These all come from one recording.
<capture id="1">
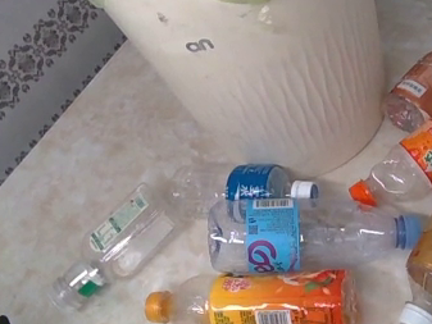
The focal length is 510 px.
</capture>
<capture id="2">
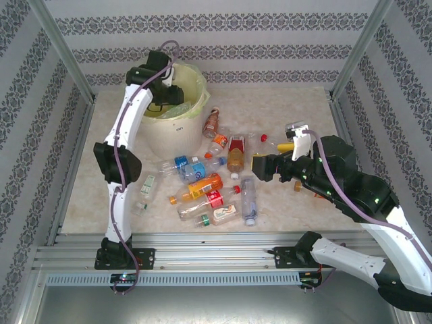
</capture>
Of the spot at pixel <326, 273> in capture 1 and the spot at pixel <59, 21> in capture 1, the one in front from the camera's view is the spot at pixel <326, 273> in capture 1.
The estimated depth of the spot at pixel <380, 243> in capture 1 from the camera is 476 millimetres.
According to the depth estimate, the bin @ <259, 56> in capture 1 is 410 millimetres from the camera.
